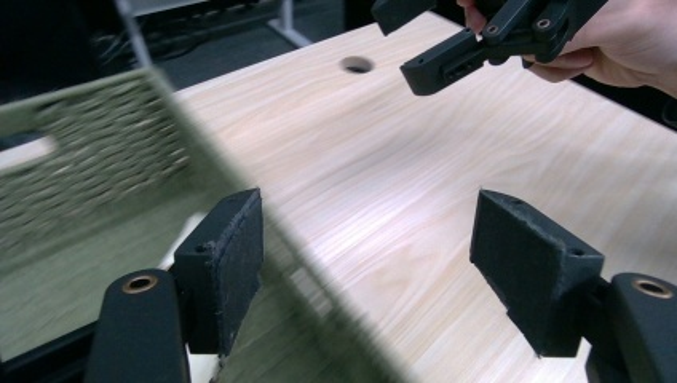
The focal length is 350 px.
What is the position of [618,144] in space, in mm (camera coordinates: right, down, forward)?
(367, -60, 445)

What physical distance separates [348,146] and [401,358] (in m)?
0.230

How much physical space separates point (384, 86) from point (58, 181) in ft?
1.255

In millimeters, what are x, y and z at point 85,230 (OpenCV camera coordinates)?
(-217, 34, 296)

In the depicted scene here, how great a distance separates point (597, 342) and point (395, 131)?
37.4cm

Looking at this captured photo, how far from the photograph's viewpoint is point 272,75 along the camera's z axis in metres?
0.478

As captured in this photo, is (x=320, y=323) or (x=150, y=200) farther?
(x=150, y=200)

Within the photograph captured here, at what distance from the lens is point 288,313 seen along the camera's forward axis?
0.267 meters

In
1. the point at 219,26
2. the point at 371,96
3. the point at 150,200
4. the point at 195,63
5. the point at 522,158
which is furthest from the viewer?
the point at 219,26

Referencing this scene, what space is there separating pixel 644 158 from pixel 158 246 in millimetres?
563

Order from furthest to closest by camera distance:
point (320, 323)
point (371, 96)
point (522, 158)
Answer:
point (371, 96)
point (522, 158)
point (320, 323)

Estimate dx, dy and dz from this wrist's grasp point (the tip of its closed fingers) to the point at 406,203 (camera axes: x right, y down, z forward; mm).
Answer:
(60, 6, 241)

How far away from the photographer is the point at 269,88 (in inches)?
18.03

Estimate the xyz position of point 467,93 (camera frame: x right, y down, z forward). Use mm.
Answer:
(185, -139, 491)

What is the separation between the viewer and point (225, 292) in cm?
7.2

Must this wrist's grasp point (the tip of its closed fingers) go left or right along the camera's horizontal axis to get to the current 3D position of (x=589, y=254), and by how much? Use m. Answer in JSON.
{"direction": "right", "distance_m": 0.039}

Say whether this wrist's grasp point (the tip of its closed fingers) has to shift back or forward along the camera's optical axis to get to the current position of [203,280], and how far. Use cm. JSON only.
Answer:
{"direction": "back", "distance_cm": 4.5}

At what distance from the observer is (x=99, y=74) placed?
125.4cm

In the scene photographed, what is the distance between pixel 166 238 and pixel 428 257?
233 millimetres

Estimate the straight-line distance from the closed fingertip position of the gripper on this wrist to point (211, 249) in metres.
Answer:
0.057

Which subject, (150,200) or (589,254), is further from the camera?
(150,200)

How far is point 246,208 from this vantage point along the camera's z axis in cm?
8.8

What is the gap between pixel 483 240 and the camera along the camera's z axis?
9.7 cm

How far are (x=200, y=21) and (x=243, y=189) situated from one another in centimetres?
202.1

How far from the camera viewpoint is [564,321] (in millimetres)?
71

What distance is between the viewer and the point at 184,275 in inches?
2.67
